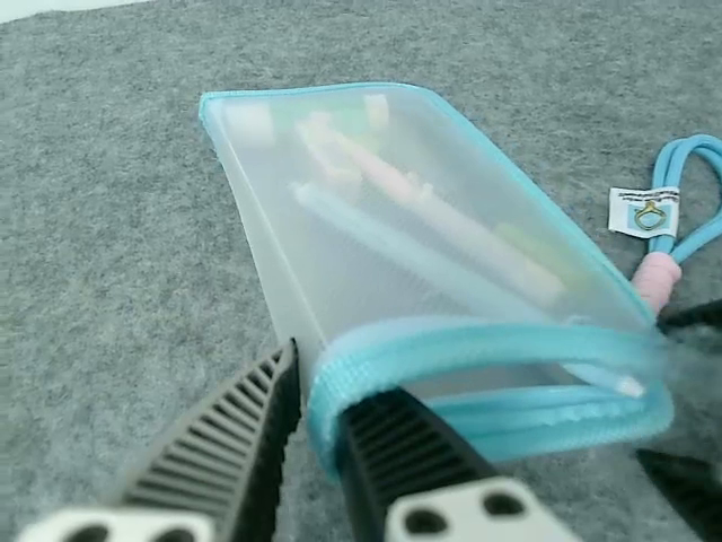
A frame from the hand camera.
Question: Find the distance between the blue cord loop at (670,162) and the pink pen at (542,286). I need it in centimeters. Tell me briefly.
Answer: 12.2 centimeters

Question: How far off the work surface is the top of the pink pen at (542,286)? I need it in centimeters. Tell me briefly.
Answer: Its top is 2.4 centimeters up.

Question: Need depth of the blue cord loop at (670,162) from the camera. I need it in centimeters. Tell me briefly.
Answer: Roughly 25.6 centimeters.

